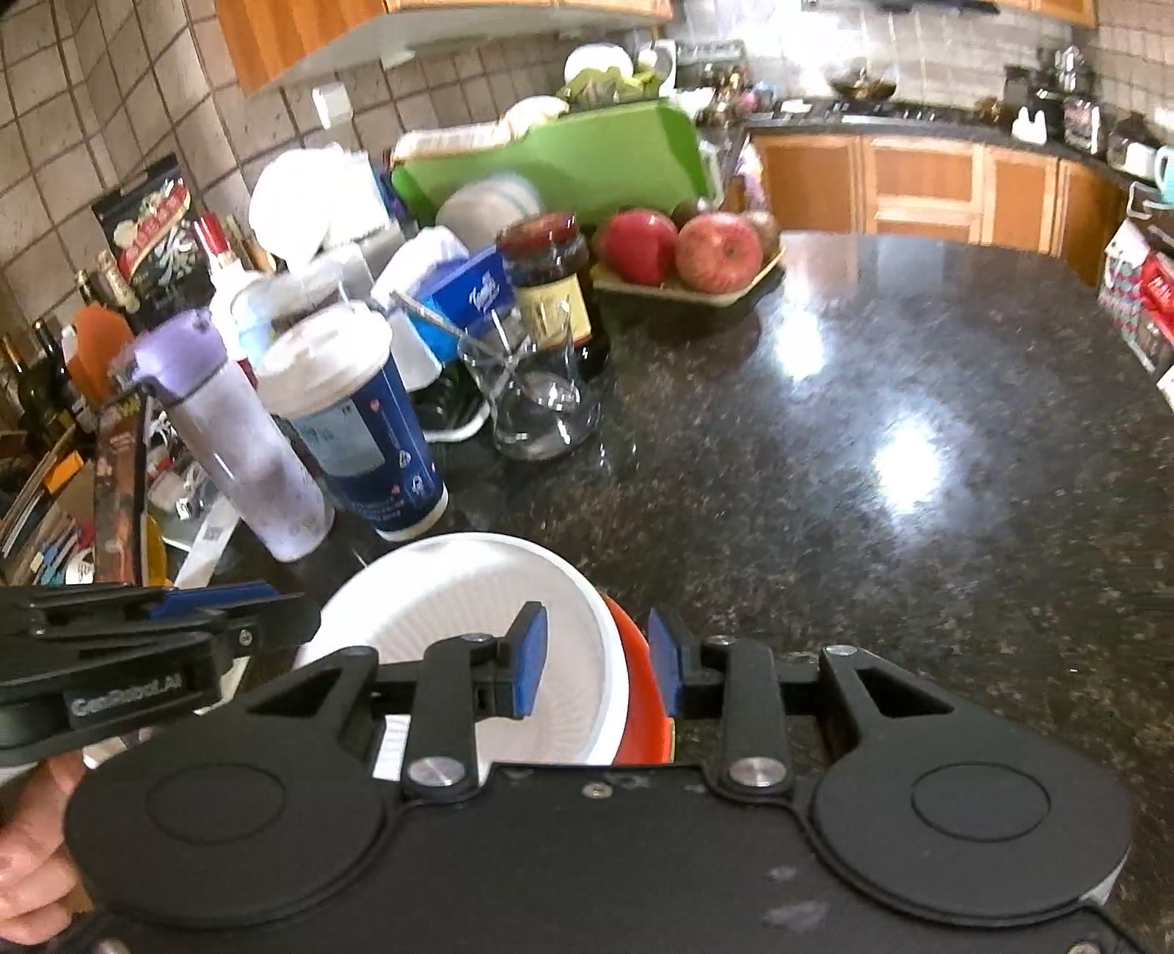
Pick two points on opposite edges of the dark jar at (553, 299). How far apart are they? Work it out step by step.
Real span ≈ 6.5 cm
Endpoints: (520, 310), (593, 288)
Span in the image = √((593 − 520)² + (310 − 288)²) = 76 px
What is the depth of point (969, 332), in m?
0.420
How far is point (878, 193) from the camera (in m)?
2.060
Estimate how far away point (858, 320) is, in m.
0.463
